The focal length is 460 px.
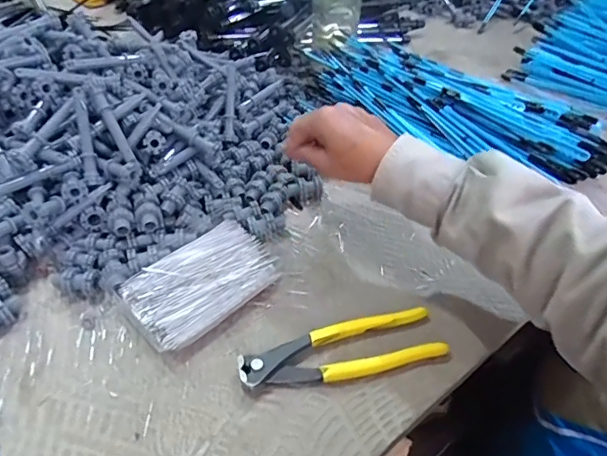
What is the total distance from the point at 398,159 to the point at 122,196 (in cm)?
26.9

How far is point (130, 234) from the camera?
1.425 ft

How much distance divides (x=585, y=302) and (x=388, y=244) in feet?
0.642

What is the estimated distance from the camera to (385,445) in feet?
1.084

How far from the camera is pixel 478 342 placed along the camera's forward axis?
1.279 feet

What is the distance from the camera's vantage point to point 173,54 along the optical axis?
530mm

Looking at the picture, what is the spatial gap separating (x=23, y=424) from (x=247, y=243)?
223mm

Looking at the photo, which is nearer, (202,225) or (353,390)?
(353,390)

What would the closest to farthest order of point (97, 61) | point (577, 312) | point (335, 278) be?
point (577, 312) < point (335, 278) < point (97, 61)

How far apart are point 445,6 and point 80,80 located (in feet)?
2.204

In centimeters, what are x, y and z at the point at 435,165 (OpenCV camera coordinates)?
(10.5, -5.0, 36.6)

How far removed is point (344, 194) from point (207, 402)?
268 mm

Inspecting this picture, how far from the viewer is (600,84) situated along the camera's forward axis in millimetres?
641

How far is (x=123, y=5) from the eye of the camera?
2.547 feet

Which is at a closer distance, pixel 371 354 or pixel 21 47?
pixel 371 354

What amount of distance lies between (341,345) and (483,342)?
122 mm

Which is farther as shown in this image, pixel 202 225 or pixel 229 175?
pixel 229 175

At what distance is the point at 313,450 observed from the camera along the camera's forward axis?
328 mm

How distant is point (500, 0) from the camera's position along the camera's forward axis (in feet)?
2.789

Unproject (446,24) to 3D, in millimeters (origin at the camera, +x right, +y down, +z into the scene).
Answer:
(259, -368, 835)

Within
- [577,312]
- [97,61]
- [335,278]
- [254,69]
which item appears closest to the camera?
[577,312]

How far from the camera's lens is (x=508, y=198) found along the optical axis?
12.61 inches

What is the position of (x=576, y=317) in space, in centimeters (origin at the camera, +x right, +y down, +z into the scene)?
(18.2, 6.0, 30.9)
